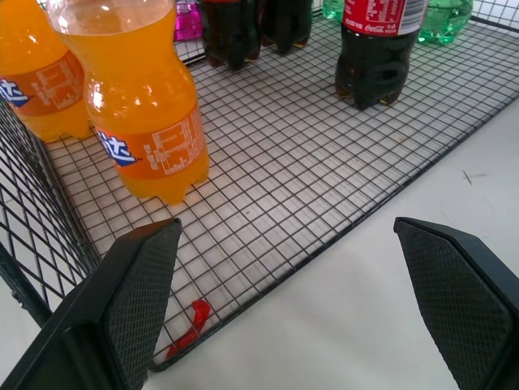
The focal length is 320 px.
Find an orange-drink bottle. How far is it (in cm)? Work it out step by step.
Position in the image: (143, 106)
Edges: (87, 108), (193, 82)
Apparent size = sqrt((193 - 87)^2 + (108 - 82)^2) = 109 px
Actual size: about 6.1 cm
Depth = focal length * actual size / apparent size = 320 * 6.1 / 109 = 17.9 cm
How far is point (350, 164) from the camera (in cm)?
24.6
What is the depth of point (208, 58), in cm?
33.4
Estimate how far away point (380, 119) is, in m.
0.280
